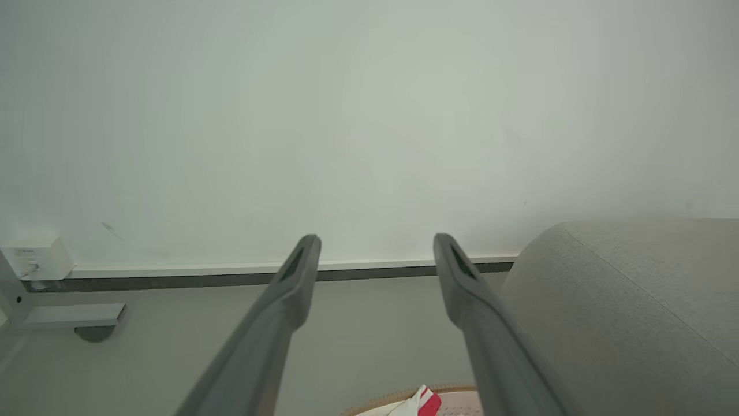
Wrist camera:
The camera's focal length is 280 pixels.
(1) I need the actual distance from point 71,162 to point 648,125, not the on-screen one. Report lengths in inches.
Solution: 53.6
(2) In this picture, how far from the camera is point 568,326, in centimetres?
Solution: 47.7
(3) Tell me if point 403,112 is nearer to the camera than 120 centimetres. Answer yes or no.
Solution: Yes.
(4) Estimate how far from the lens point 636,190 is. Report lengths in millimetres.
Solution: 860
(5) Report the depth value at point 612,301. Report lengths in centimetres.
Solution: 42.1
